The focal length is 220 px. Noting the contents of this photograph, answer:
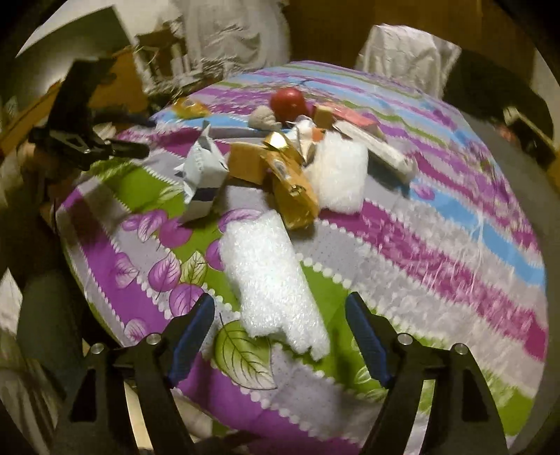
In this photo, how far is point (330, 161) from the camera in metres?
0.21

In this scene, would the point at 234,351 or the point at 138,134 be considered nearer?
the point at 234,351

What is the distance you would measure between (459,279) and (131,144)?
1.254ft

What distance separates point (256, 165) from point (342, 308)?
6.59 inches

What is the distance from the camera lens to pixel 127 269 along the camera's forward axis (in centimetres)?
17.4

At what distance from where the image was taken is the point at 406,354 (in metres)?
0.06

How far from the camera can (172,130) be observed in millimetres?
320

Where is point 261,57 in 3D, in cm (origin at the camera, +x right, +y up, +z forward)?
(-14.4, 148.0, 127.9)

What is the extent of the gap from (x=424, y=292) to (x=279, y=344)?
142 mm

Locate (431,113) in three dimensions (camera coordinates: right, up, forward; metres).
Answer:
(0.521, 0.433, 0.505)

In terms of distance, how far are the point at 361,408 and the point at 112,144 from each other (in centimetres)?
31.3

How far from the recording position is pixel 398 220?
221 mm

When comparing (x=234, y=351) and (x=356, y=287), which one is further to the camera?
(x=356, y=287)

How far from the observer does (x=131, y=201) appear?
9.10 inches

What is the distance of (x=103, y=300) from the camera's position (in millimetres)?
153

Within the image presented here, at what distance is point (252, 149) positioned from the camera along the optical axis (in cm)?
21.8
